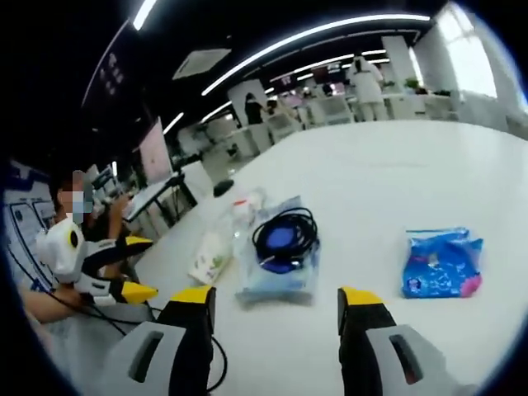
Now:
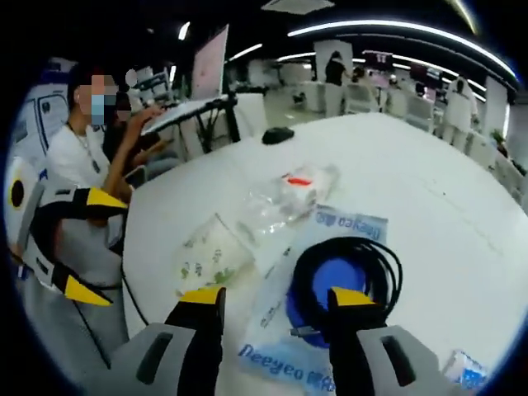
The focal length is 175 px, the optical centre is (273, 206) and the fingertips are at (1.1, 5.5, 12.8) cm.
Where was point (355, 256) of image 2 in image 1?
[288, 223]
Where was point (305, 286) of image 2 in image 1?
[264, 249]
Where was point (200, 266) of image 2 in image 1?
[203, 257]
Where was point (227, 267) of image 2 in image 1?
[218, 254]
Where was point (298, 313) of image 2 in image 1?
[265, 263]
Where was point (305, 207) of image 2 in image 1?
[250, 217]
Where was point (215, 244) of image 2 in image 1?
[209, 244]
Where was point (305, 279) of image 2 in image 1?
[262, 246]
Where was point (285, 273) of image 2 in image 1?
[251, 249]
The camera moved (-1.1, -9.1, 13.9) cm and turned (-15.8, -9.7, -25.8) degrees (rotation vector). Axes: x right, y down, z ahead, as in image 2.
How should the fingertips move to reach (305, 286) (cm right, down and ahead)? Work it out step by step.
In image 1: (264, 249)
Lens distortion: too large to triangulate
Estimated depth: about 15.2 cm
Right of the camera: about 3.1 cm
Down from the camera: about 7.6 cm
From the fingertips = (right, down, depth) - fingertips = (3.1, 7.6, 15.2) - (1.1, 5.5, 12.8) = (2.0, 2.1, 2.4) cm
Is that point where the fingertips would close? no
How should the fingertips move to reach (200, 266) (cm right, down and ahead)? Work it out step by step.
In image 1: (203, 257)
Lens distortion: small
Corrected for the turn = (203, 257) rotated by (15.8, 9.7, 25.8) degrees = (232, 181)
Parallax in y = 181 - 266 = -85 px
Pixels from centre = 181 - 206 = -25 px
Depth = (focal length * move down - pixels from centre * move ahead) / parallax = (175 * (-9.1) - (-25) * 13.9) / (-85) = (-1592.5 - (-347.5)) / (-85) = -1245 / (-85) = 14.6 cm
Right of the camera: about -6.7 cm
Down from the camera: about 5.6 cm
From the fingertips = (right, down, depth) - fingertips = (-6.7, 5.6, 14.6) - (1.1, 5.5, 12.8) = (-7.8, 0.1, 1.8) cm
Is that point where the fingertips would close? no
